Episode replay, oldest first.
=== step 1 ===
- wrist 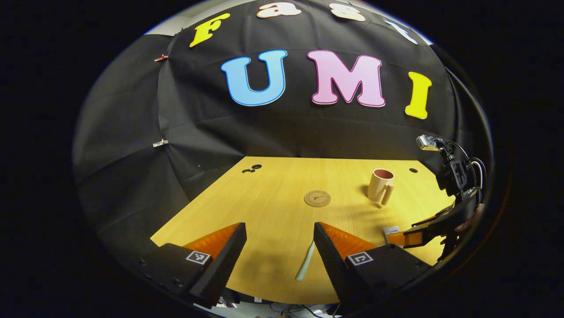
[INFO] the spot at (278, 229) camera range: 13.0 inches
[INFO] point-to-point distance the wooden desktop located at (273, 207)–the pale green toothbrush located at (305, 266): 9.1 inches
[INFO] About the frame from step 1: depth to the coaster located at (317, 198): 17.5 inches
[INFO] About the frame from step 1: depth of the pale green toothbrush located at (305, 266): 8.3 inches
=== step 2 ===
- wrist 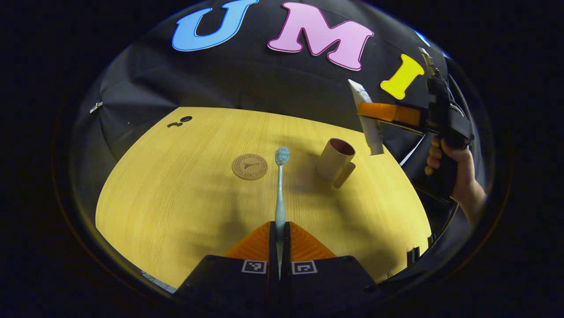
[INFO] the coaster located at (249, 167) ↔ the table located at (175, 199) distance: 7.8 inches
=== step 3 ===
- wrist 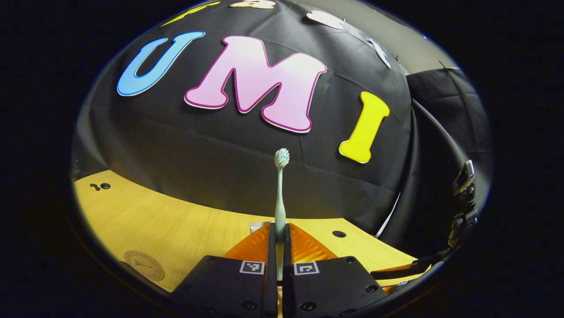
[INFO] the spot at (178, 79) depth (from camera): 9.6 inches
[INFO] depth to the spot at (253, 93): 12.9 inches
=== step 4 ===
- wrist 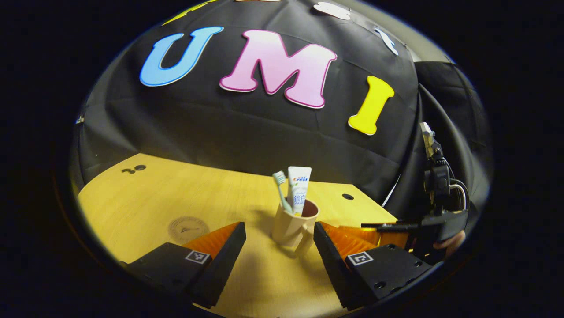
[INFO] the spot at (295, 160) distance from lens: 21.9 inches
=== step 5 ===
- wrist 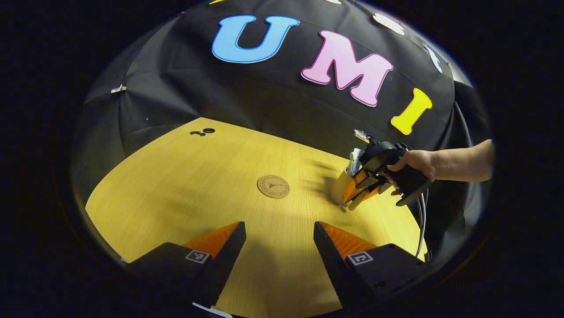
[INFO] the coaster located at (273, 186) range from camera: 14.4 inches
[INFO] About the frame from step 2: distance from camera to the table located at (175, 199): 8.8 inches
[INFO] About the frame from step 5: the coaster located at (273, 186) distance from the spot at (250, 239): 6.9 inches
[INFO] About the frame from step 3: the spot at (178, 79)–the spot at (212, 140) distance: 9.4 inches
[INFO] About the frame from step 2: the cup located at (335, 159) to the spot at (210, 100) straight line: 22.1 inches
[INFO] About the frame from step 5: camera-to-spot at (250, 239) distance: 8.5 inches
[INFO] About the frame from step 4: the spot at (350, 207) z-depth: 16.5 inches
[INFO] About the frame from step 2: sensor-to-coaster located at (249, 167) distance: 13.5 inches
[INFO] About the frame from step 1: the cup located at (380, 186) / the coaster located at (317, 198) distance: 8.5 inches
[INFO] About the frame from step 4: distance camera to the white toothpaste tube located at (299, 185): 10.2 inches
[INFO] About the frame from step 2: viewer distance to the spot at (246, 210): 9.9 inches
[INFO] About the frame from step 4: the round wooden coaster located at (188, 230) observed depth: 8.1 inches
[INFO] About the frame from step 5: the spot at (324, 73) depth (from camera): 16.6 inches
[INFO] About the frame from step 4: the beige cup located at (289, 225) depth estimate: 8.8 inches
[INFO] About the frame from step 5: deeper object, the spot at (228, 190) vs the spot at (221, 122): the spot at (221, 122)
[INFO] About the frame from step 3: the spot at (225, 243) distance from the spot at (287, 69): 21.5 inches
